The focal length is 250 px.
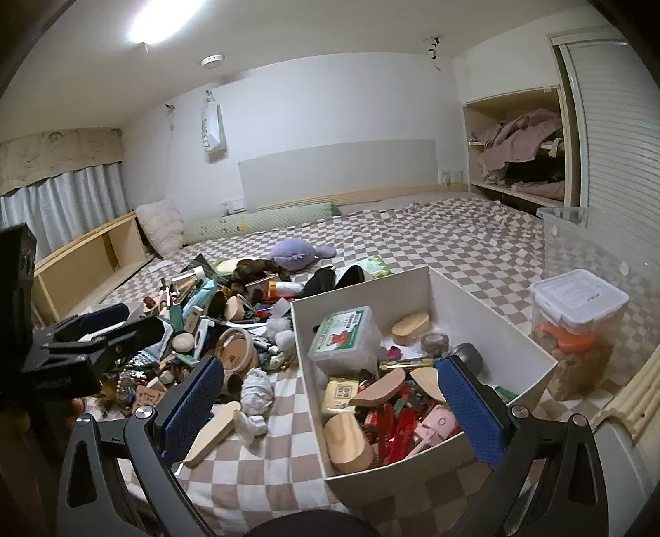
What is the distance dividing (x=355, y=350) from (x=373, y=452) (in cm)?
13.9

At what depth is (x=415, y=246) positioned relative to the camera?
32.64 inches

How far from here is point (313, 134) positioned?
1.23 metres

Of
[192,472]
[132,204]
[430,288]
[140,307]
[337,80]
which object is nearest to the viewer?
[192,472]

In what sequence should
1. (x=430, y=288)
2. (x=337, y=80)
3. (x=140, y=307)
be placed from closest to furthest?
1. (x=430, y=288)
2. (x=140, y=307)
3. (x=337, y=80)

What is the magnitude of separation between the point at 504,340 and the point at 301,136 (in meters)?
1.37

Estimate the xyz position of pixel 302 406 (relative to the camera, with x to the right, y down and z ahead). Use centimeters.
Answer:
(-4.5, 18.4, 35.5)

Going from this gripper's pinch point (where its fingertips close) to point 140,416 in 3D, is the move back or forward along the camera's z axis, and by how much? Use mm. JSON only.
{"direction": "back", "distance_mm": 70}

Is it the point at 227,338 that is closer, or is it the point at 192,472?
the point at 192,472

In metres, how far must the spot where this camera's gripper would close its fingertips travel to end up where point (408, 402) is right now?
0.21

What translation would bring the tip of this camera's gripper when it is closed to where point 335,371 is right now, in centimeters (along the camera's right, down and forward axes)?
(0.4, 9.4, 23.9)

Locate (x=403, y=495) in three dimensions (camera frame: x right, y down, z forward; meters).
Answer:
(0.079, 0.234, 0.204)

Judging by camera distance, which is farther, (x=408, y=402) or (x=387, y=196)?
(x=387, y=196)

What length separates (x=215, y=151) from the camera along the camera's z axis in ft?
3.99

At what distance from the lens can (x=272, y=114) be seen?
1.15 m

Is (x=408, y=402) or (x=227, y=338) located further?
(x=227, y=338)

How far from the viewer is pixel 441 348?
14.34 inches

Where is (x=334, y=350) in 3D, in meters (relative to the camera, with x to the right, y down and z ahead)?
(0.003, 0.093, 0.352)

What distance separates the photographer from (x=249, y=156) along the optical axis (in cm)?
125.9

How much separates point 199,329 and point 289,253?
0.39m

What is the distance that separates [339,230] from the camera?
111.1 cm

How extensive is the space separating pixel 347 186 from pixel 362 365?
123.6 cm

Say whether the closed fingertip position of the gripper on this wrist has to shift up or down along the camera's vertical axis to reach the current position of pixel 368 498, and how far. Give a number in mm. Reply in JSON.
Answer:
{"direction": "down", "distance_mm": 187}

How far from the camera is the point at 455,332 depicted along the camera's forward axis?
399mm

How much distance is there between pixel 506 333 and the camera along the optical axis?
26.8 cm

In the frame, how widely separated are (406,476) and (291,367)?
298 mm

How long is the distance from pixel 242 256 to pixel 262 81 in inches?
39.83
